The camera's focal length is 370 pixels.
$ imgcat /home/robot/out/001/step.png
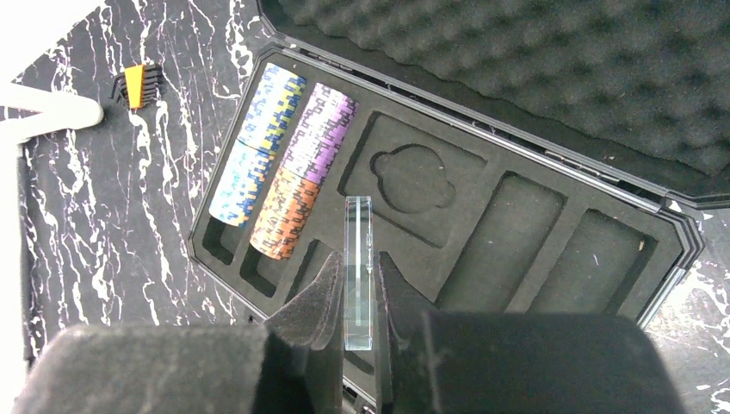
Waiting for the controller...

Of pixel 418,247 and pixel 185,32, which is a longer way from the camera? Pixel 185,32.
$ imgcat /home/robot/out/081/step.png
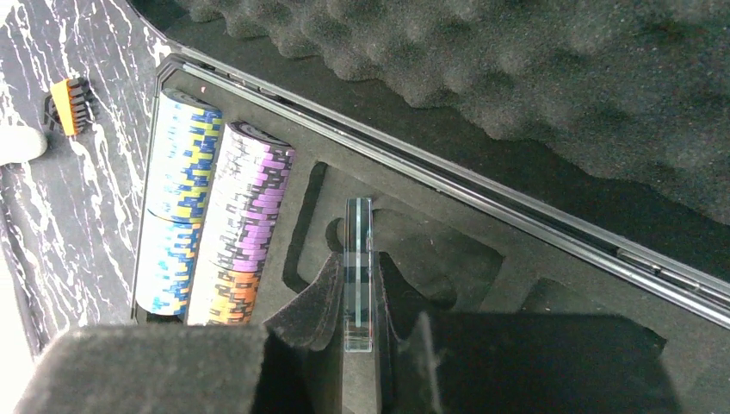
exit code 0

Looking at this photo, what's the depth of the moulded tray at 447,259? 15.6 centimeters.
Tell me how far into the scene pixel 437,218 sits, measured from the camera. 14.4 centimeters.
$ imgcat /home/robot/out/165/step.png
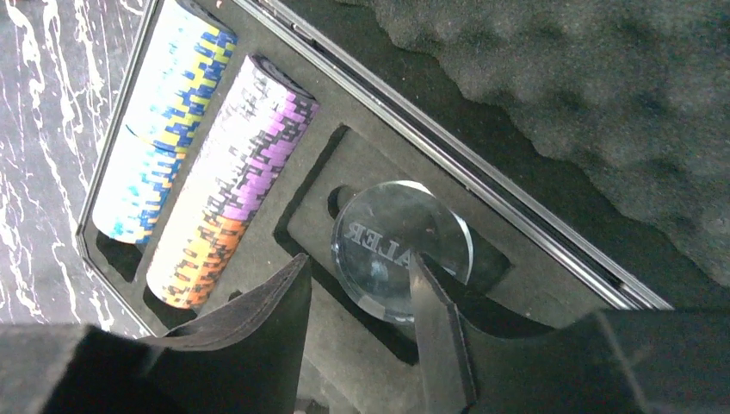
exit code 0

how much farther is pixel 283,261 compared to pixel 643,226 5.7 centimeters.
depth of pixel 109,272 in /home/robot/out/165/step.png 24.4 centimeters.
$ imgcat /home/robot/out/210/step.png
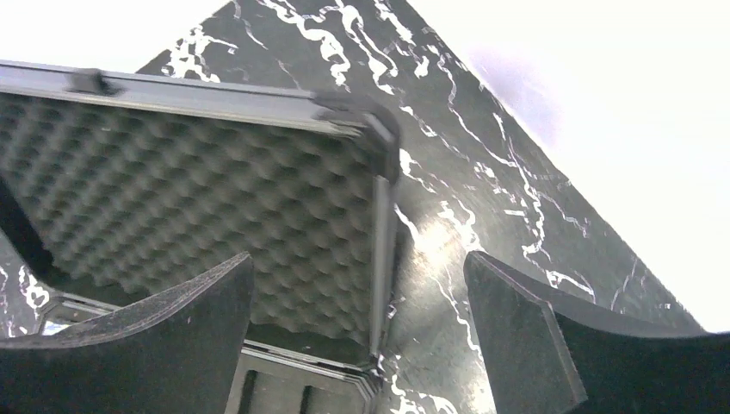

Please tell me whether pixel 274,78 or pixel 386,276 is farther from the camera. Pixel 274,78.
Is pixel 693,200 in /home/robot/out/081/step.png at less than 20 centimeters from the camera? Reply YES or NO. YES.
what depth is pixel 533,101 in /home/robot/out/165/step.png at 11.8 centimeters.
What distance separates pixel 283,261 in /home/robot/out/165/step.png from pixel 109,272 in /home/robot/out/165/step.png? 14.4 centimeters.
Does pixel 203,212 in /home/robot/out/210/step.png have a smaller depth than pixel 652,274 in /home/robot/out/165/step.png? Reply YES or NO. NO.
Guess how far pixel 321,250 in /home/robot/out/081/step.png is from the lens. 18.9 centimeters.
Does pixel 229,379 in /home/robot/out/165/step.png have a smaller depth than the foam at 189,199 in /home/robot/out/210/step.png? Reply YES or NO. YES.
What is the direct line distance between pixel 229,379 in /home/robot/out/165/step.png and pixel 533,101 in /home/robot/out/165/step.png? 11.3 centimeters.
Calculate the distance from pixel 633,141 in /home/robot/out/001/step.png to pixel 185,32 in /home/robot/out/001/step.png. 44.4 centimeters.
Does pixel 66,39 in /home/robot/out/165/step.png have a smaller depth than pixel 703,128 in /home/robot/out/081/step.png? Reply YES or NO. NO.
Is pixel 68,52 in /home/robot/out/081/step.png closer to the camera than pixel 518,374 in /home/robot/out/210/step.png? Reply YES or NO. NO.
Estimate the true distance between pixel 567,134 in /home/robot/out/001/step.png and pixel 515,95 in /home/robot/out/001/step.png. 4.0 centimeters.
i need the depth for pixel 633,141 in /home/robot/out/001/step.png 21.0 centimeters.
